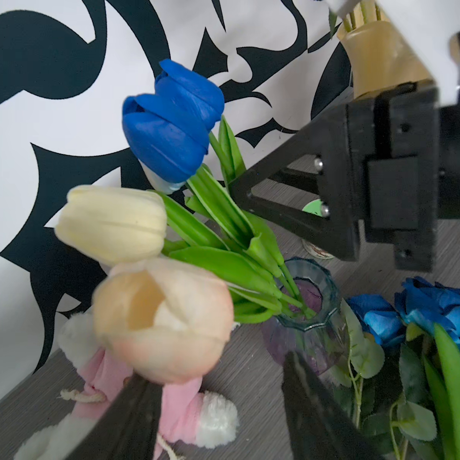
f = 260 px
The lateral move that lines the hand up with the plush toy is 2.2cm to the left.
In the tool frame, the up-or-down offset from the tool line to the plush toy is 20.6cm down.
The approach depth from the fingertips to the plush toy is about 9.2cm.
